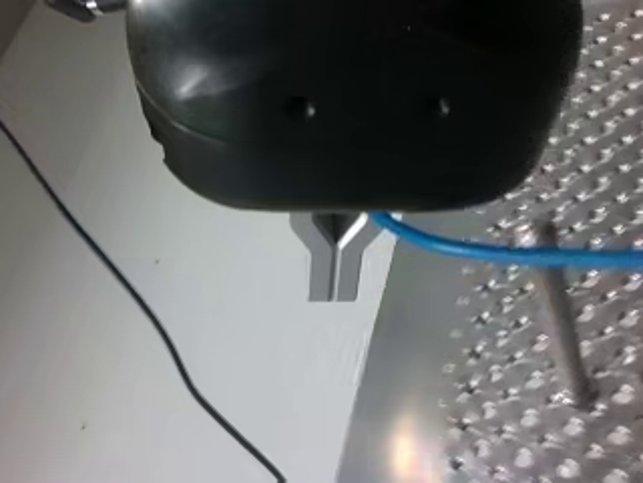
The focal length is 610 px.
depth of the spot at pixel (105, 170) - 55in.
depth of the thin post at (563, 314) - 9in.
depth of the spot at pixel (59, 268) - 50in.
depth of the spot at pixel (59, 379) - 44in.
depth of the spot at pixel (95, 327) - 45in.
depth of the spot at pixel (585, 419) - 12in.
